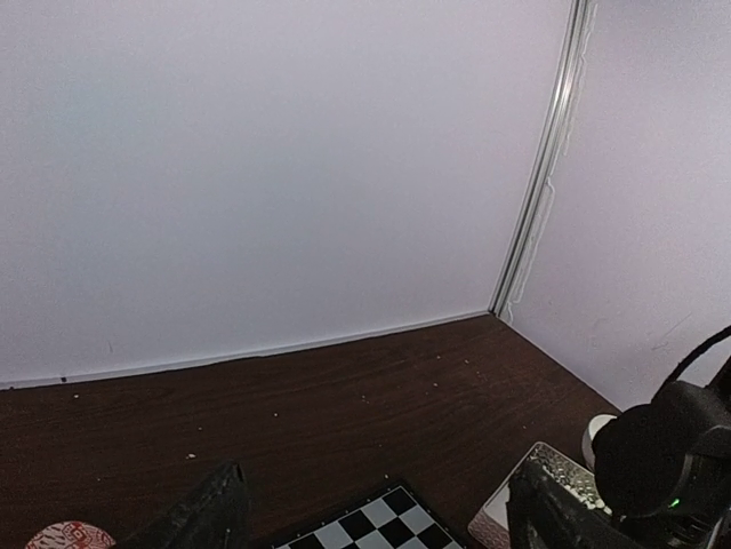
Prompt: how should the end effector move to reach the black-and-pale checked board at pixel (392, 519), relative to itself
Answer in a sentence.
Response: Along the gripper's own axes, the black-and-pale checked board is offset from the fingertips by 0.016 metres right, 0.312 metres down and 0.176 metres forward.

